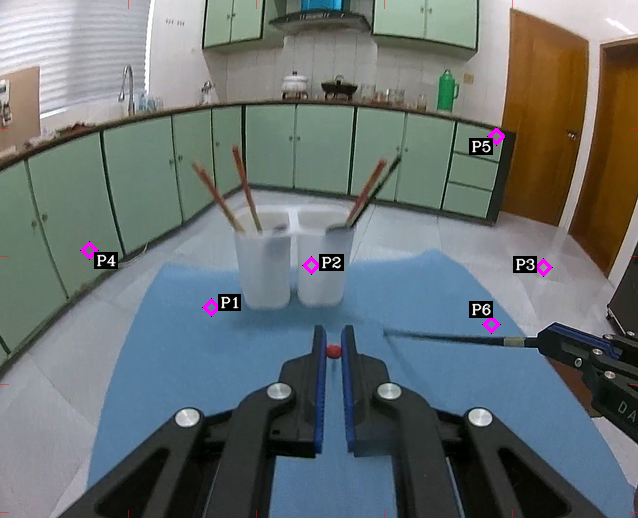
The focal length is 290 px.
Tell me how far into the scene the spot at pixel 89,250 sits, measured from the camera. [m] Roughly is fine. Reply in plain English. The spot at pixel 89,250 has a depth from the camera of 1.13 meters.
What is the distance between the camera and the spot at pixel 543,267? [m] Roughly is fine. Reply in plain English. The spot at pixel 543,267 sits 1.55 meters from the camera.
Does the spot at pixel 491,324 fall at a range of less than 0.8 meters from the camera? Yes.
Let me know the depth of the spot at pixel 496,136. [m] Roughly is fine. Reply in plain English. In camera coordinates, the spot at pixel 496,136 has a depth of 1.71 meters.
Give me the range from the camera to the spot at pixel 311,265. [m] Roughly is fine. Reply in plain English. In camera coordinates, the spot at pixel 311,265 has a depth of 0.38 meters.
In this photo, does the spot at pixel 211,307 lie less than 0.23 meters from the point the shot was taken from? No.
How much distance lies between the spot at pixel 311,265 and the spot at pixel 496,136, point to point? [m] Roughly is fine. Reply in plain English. The spot at pixel 311,265 and the spot at pixel 496,136 sit about 2.05 meters from each other.
